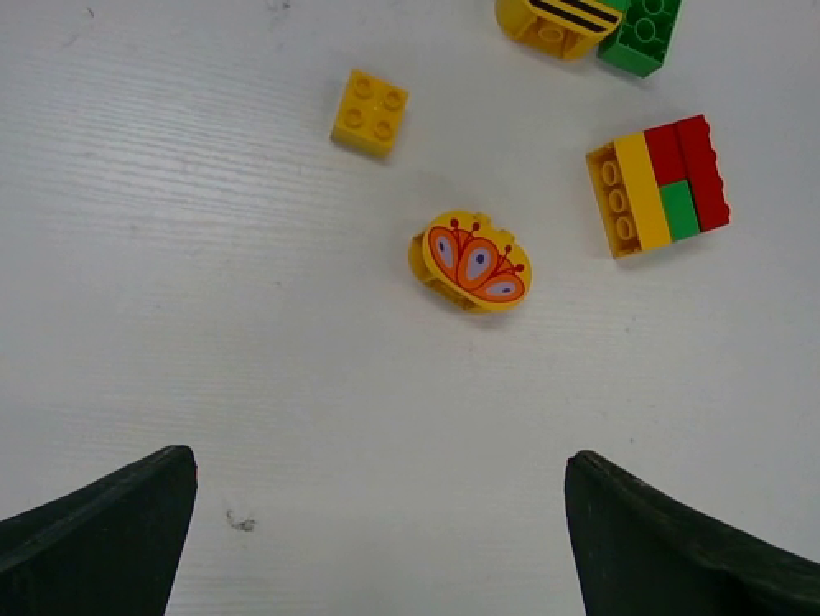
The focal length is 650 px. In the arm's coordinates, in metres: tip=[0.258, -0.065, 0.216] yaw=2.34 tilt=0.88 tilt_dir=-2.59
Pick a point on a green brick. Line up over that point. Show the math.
Green brick: at (677, 201)
Spot straight below the gripper: (293, 409)
Offset right in the image ≈ 0.206 m
Offset up in the image ≈ 0.115 m
Image right, in the arm's axes = (cos(yaw), sin(yaw)) = (cos(2.34), sin(2.34)) = (-0.696, 0.718)
Image up, in the arm's axes = (-sin(yaw), cos(yaw)) = (-0.718, -0.696)
Move = offset right × image right + offset up × image up = 0.206 × (-0.696, 0.718) + 0.115 × (-0.718, -0.696) = (-0.226, 0.068) m
Target = tip + move = (0.258, -0.065) + (-0.226, 0.068) = (0.032, 0.003) m
Distance to move = √((-0.226)² + 0.068²) = 0.236 m
Already lined up (within 0.02 m)? 0.236 ≥ 0.02, so no
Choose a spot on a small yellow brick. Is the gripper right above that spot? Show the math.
Small yellow brick: at (369, 116)
Spot straight below the gripper: (293, 409)
Offset right in the image ≈ 0.035 m
Offset up in the image ≈ 0.150 m
Image right, in the arm's axes = (cos(yaw), sin(yaw)) = (cos(2.34), sin(2.34)) = (-0.696, 0.718)
Image up, in the arm's axes = (-sin(yaw), cos(yaw)) = (-0.718, -0.696)
Move = offset right × image right + offset up × image up = 0.035 × (-0.696, 0.718) + 0.150 × (-0.718, -0.696) = (-0.132, -0.079) m
Target = tip + move = (0.258, -0.065) + (-0.132, -0.079) = (0.126, -0.144) m
Distance to move = √((-0.132)² + (-0.079)²) = 0.154 m
Lined up (within 0.02 m)? 0.154 ≥ 0.02, so no
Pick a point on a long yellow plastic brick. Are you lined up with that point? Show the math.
Long yellow plastic brick: at (633, 157)
Spot straight below the gripper: (293, 409)
Offset right in the image ≈ 0.178 m
Offset up in the image ≈ 0.138 m
Image right, in the arm's axes = (cos(yaw), sin(yaw)) = (cos(2.34), sin(2.34)) = (-0.696, 0.718)
Image up, in the arm's axes = (-sin(yaw), cos(yaw)) = (-0.718, -0.696)
Move = offset right × image right + offset up × image up = 0.178 × (-0.696, 0.718) + 0.138 × (-0.718, -0.696) = (-0.223, 0.032) m
Target = tip + move = (0.258, -0.065) + (-0.223, 0.032) = (0.035, -0.033) m
Distance to move = √((-0.223)² + 0.032²) = 0.225 m
Lined up (within 0.02 m)? 0.225 ≥ 0.02, so no
